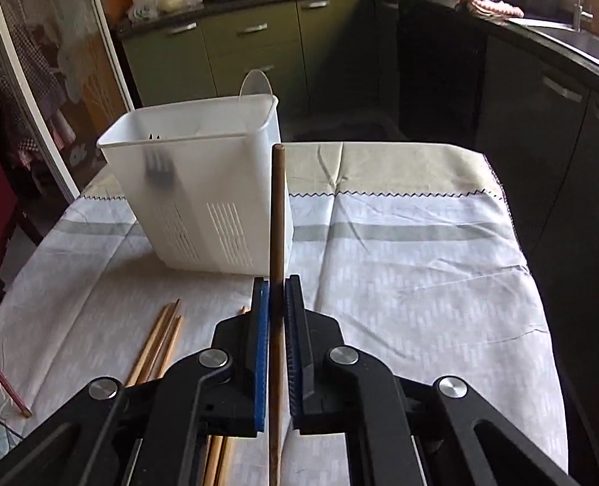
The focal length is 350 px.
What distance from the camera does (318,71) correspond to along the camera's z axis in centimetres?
163.6

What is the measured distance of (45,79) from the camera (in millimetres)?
769

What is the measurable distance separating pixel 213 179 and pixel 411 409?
21.0cm

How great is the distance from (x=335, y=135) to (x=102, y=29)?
4.192 feet

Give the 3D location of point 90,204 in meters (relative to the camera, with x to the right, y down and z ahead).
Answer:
(-0.305, -0.051, 0.446)

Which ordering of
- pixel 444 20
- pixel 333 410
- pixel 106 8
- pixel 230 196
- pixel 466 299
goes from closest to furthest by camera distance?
1. pixel 333 410
2. pixel 230 196
3. pixel 466 299
4. pixel 444 20
5. pixel 106 8

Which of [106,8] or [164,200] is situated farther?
[106,8]

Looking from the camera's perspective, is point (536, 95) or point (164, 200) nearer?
point (164, 200)

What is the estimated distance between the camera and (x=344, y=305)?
0.972ft

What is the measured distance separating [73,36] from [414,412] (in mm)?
1419

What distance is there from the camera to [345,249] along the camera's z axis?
0.34 meters

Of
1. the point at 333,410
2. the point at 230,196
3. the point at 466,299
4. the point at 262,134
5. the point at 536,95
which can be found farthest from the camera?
the point at 536,95

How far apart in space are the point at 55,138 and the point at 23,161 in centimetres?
27.5

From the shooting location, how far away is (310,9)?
138.1cm

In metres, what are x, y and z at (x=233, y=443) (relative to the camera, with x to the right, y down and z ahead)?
(-0.044, 0.149, 0.224)

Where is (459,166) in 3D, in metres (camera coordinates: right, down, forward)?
(0.210, -0.094, 0.414)

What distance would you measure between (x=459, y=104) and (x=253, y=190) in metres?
1.09

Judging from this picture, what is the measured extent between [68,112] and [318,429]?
4.088 ft

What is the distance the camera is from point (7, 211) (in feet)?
3.12

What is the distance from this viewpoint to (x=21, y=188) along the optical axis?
1.68 metres

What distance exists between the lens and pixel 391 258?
1.078 ft

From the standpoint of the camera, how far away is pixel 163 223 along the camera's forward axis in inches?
11.47

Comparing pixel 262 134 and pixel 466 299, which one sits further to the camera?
pixel 466 299
